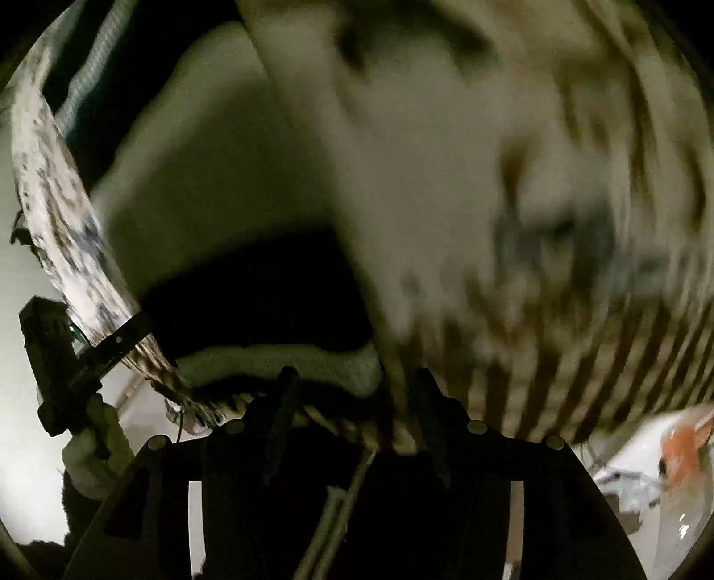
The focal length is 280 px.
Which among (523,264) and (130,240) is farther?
(130,240)

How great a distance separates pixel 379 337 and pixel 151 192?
0.144 metres

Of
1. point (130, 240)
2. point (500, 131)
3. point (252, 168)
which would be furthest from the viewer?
point (130, 240)

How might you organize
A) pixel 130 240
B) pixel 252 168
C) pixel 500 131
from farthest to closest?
1. pixel 130 240
2. pixel 252 168
3. pixel 500 131

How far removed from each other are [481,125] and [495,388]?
0.379ft

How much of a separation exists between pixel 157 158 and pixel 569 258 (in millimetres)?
185

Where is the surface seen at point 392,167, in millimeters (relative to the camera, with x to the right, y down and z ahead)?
(13, -42, 79)

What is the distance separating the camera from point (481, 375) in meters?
0.117

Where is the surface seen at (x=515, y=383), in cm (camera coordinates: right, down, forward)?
(8.1, 4.0, 11.3)

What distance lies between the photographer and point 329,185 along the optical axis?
0.088 metres

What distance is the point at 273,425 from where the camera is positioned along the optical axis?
0.271 ft

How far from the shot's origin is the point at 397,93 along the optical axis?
2.51 inches

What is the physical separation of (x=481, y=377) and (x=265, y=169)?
0.130m

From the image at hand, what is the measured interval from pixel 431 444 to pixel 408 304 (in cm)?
5.4

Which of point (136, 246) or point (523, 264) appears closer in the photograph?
point (523, 264)

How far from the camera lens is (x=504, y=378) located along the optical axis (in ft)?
0.373

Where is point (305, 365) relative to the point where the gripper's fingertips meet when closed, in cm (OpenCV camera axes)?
(-2.6, -0.1, 2.0)

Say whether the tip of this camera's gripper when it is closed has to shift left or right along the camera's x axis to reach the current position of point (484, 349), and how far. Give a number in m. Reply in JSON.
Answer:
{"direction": "right", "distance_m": 0.057}

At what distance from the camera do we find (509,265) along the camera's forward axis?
3.31 inches

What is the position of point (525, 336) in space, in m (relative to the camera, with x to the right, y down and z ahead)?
(0.073, 0.015, 0.097)

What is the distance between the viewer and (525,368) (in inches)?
4.18

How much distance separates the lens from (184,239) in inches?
4.95

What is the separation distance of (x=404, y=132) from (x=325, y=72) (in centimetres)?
3.3

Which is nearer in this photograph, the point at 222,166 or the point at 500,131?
the point at 500,131

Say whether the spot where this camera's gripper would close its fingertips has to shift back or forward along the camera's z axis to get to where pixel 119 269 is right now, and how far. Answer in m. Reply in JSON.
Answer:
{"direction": "forward", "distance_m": 0.041}

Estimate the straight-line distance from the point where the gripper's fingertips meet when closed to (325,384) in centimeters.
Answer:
3.2

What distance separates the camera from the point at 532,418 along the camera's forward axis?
4.91 inches
